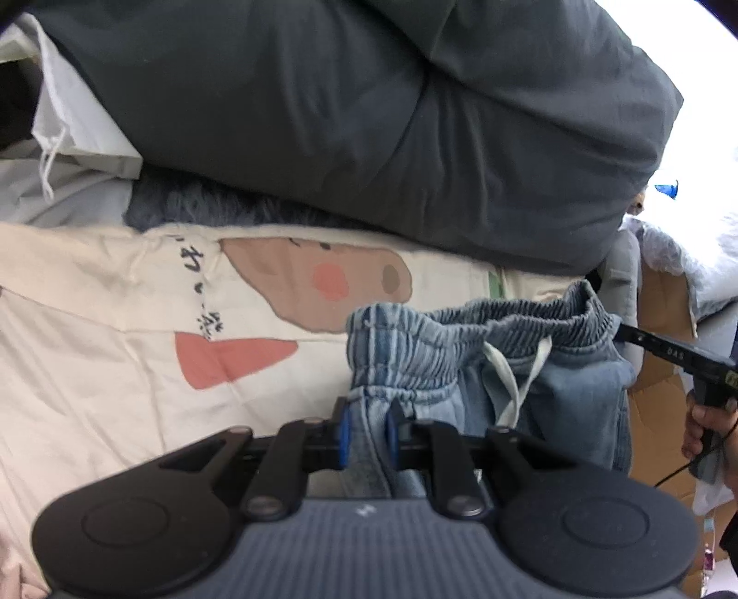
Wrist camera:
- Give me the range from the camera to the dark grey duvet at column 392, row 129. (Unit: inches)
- 10.0 in
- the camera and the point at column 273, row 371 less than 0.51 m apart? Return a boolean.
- true
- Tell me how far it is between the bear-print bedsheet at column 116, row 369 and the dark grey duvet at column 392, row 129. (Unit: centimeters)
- 27.0 cm
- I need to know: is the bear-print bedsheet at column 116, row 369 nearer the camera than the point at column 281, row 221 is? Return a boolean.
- true
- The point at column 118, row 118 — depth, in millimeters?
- 158 mm
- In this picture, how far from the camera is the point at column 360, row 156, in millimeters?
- 259 mm
